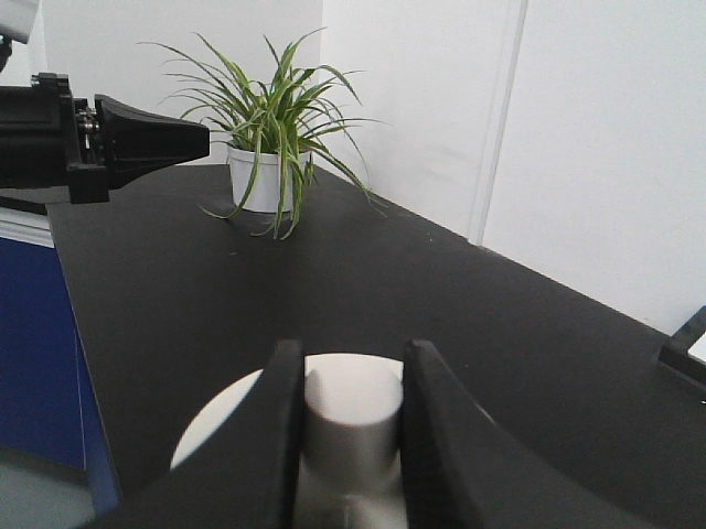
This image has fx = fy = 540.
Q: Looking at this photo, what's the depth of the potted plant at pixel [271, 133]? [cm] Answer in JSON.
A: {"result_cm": 109.5}
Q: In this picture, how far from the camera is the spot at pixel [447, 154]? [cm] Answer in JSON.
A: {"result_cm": 117.0}
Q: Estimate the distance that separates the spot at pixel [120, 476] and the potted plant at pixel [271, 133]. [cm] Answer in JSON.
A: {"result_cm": 76.7}
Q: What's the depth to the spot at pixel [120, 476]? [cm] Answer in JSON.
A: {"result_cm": 45.3}
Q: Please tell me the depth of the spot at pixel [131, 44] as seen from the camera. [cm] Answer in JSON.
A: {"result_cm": 128.7}
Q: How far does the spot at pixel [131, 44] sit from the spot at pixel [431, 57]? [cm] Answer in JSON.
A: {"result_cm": 69.9}
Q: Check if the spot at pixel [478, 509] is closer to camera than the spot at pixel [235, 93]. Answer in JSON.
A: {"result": true}
